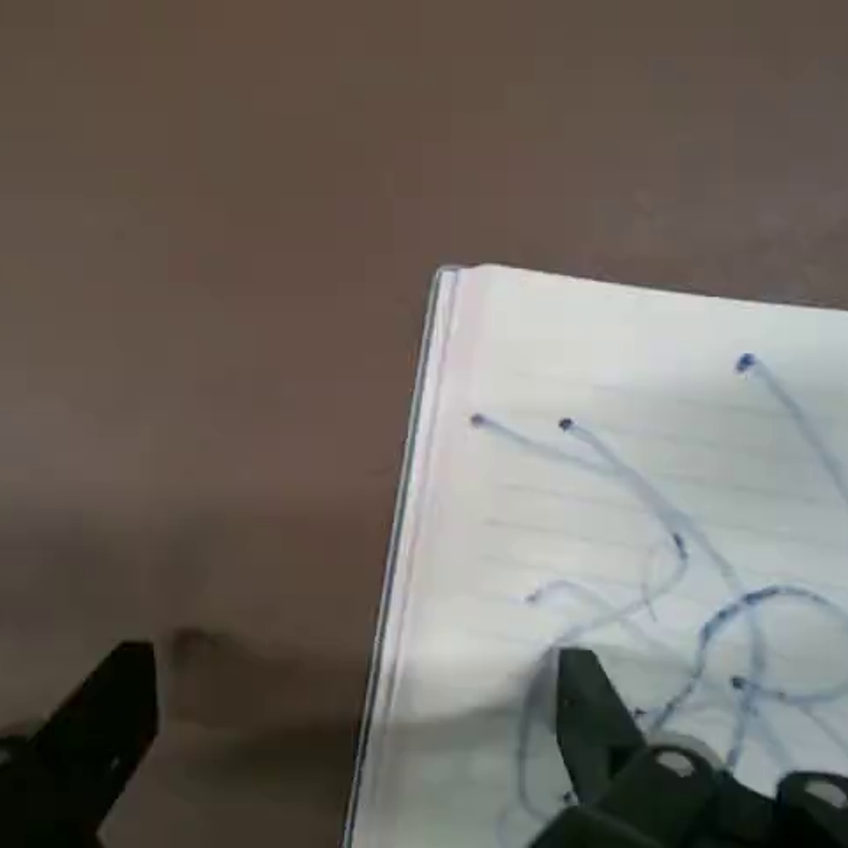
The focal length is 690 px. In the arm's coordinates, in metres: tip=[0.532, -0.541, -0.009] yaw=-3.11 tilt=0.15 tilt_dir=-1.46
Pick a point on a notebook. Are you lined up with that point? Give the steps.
Notebook: at (702, 490)
Where the gripper would land: (360, 655)
Error right in the picture ≈ 0.073 m
Error up in the picture ≈ 0.038 m
Picture right, in the arm's axes = (cos(yaw), sin(yaw)) = (cos(-3.11), sin(-3.11)) = (-1.000, -0.032)
Picture up, in the arm's axes = (-sin(yaw), cos(yaw)) = (0.032, -1.000)
Move = error right × picture right + error up × picture up = 0.073 × (-1.000, -0.032) + 0.038 × (0.032, -1.000) = (-0.072, -0.040) m
Goal = tip + move = (0.532, -0.541) + (-0.072, -0.040) = (0.460, -0.581) m
Distance to move = √((-0.072)² + (-0.040)²) = 0.082 m
Lined up (within 0.02 m)? 0.082 ≥ 0.02, so no
